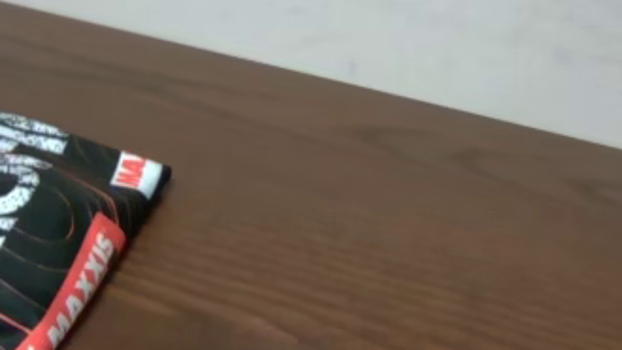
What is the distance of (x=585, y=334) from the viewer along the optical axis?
35.3cm

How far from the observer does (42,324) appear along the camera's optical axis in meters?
0.29

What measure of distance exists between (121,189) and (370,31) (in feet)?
1.02

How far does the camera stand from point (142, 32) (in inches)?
25.27

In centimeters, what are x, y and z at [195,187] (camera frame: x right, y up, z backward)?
(-7.7, -0.9, -43.0)

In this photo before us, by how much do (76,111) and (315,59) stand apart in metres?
0.23

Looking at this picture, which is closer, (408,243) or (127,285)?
(127,285)

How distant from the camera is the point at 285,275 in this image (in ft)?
1.20

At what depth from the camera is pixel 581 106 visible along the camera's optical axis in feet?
1.90

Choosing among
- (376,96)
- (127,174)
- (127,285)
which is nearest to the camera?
(127,285)

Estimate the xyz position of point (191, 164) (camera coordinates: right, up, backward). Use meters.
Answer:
(-0.083, 0.007, -0.453)

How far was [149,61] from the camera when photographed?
0.59 metres

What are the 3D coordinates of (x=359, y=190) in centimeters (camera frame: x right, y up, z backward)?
(3.7, -1.2, -45.5)

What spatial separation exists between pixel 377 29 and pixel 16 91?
31.1 cm

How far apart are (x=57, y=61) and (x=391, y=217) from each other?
12.95 inches

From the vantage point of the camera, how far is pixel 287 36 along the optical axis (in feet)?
2.00

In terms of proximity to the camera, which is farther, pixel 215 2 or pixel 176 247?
pixel 215 2

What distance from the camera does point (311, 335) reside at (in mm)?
327

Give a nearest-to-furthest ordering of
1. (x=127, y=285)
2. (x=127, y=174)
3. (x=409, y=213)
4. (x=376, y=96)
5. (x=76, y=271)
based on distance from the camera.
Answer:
1. (x=76, y=271)
2. (x=127, y=285)
3. (x=127, y=174)
4. (x=409, y=213)
5. (x=376, y=96)

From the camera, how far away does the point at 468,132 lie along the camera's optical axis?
569 millimetres

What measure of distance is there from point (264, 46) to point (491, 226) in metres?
0.30

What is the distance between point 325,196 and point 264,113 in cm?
12.7

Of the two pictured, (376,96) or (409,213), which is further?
(376,96)
